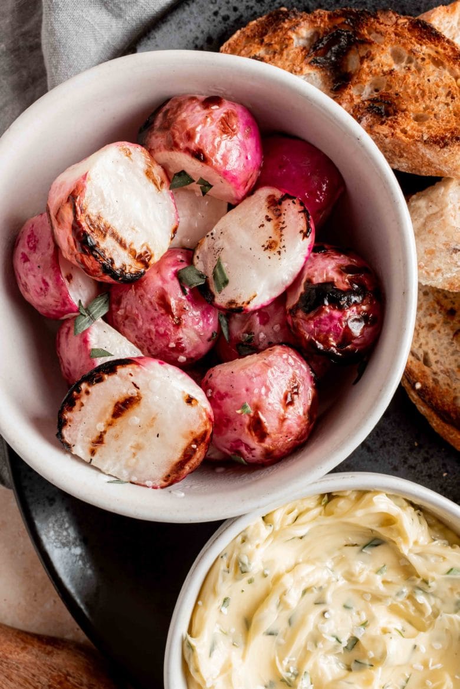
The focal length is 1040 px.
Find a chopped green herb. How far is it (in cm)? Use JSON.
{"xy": [91, 312], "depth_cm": 28.7}
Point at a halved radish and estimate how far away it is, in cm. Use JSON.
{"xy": [137, 421], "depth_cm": 27.8}
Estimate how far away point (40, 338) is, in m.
0.31
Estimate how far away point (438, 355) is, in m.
0.36
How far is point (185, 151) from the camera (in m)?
0.28
